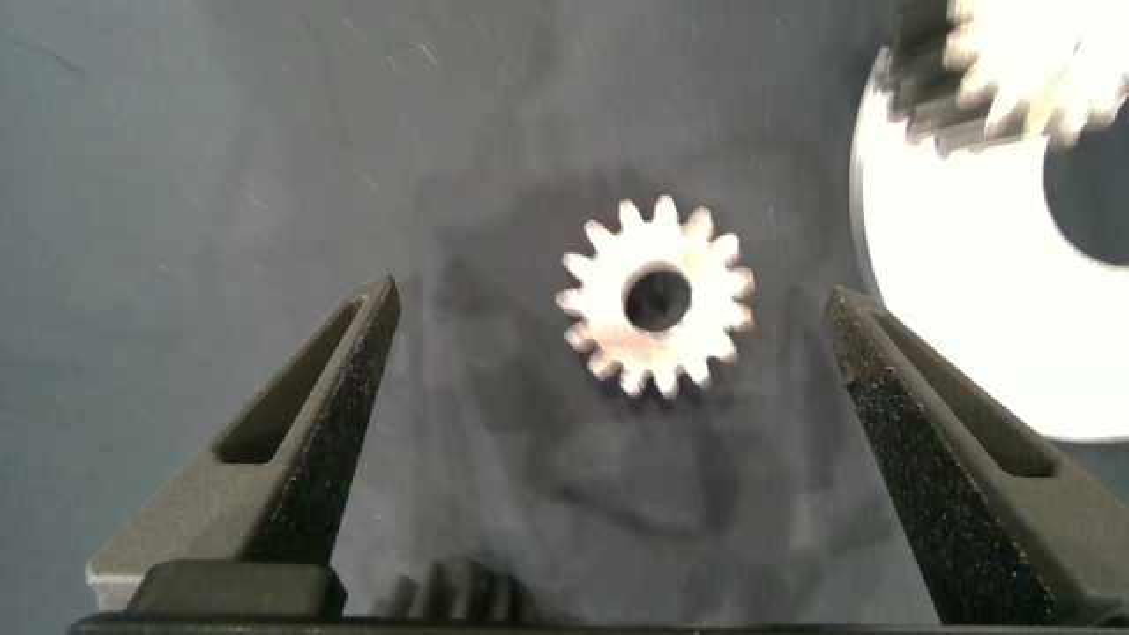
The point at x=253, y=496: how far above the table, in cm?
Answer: 8.0 centimetres.
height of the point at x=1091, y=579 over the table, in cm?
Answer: 9.2 centimetres.
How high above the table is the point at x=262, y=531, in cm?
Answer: 8.4 centimetres.
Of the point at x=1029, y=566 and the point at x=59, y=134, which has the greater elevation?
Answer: The point at x=1029, y=566.
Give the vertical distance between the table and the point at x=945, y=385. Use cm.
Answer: 5.9 centimetres.
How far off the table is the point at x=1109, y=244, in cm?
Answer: 0.0 centimetres.
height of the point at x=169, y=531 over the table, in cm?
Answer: 8.5 centimetres.
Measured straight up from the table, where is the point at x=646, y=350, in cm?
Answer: 2.5 centimetres.
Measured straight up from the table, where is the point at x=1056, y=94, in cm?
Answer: 3.8 centimetres.
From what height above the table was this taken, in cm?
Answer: 14.8 centimetres.
